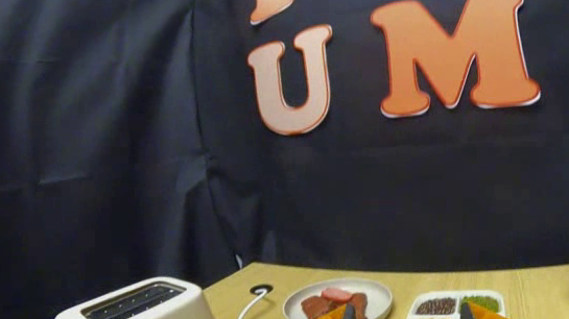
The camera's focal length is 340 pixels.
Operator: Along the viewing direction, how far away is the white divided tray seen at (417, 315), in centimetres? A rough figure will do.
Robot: 47
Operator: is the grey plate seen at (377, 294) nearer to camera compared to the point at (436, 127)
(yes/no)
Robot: yes
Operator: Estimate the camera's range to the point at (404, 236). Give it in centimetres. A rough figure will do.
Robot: 83
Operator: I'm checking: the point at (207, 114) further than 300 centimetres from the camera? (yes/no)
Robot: no
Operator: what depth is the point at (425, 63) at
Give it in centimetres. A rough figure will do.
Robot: 73
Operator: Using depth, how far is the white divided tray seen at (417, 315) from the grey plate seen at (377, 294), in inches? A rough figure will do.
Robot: 5
